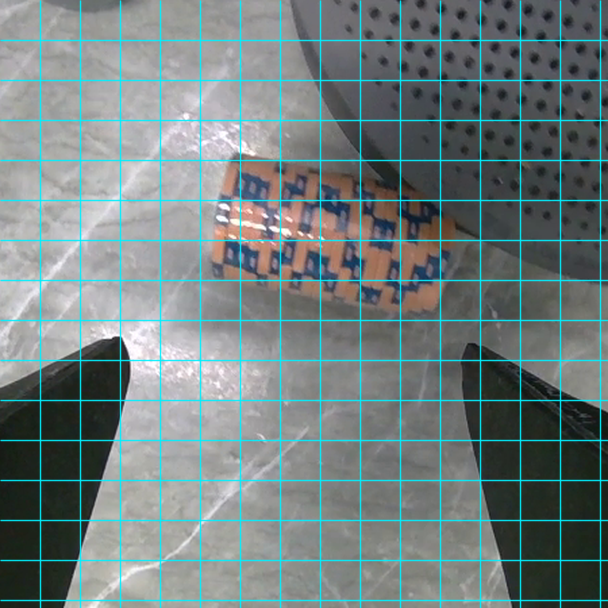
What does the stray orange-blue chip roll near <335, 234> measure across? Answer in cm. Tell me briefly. 3.7 cm, roughly.
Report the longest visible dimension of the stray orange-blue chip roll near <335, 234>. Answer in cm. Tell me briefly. Roughly 6.8 cm at its longest.
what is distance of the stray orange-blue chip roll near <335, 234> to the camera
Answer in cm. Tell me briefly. About 16.4 cm.
